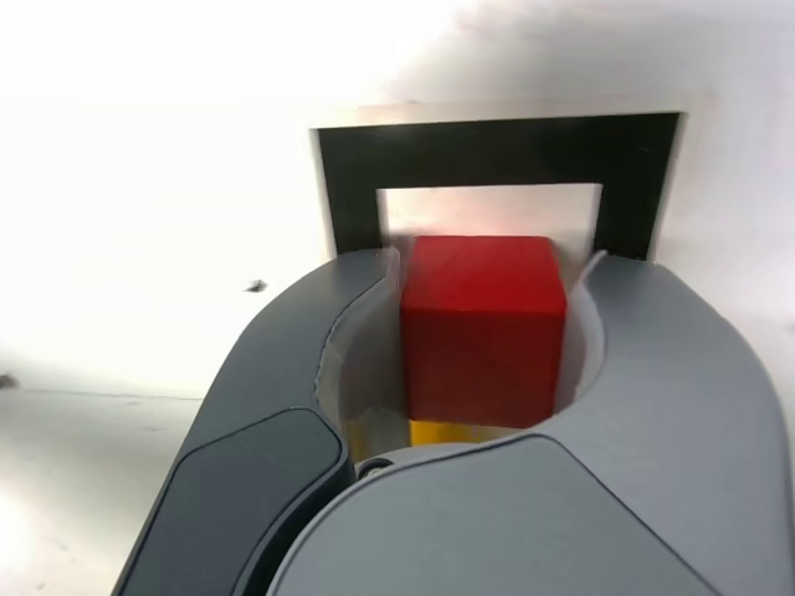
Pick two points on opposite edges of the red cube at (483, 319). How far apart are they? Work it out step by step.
Real span ≈ 5.4 cm
Opposite edges: (481, 424), (485, 237)
Span in pixels = √((485 - 481)² + (424 - 237)²) = 187 px
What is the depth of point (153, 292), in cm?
17.7
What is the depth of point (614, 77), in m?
0.12
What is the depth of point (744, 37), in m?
0.11
